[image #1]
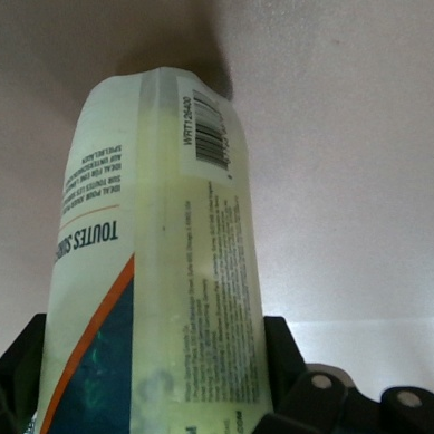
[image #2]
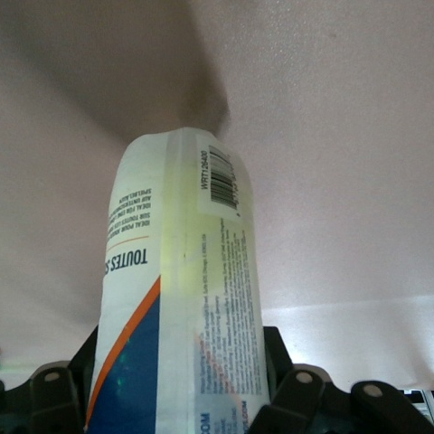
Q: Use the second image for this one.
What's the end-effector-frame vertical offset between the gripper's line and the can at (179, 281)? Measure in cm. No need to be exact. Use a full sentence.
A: In the wrist view, the vertical jog that puts the tool tip in line with the can at (179, 281) is 5 cm up.
